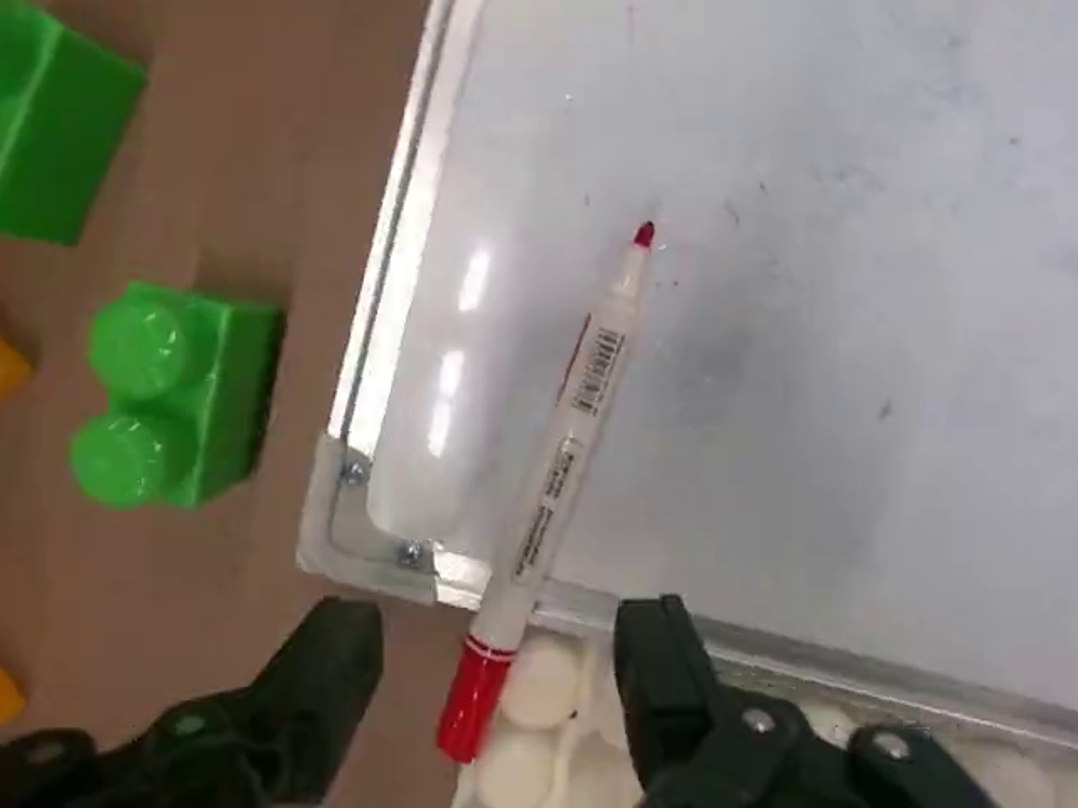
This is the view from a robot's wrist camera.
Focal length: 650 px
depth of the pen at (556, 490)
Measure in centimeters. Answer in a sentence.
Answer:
Seen from the camera, the pen at (556, 490) lies at a depth of 19 centimeters.
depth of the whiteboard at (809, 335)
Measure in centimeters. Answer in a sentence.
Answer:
Seen from the camera, the whiteboard at (809, 335) lies at a depth of 20 centimeters.
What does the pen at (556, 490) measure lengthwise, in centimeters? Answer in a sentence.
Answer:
In the real world, the longest dimension of the pen at (556, 490) is about 17 centimeters.
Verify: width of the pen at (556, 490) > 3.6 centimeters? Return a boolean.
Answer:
false
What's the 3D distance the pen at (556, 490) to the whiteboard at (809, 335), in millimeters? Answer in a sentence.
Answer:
As the crow flies, the pen at (556, 490) to the whiteboard at (809, 335) is 90 millimeters.
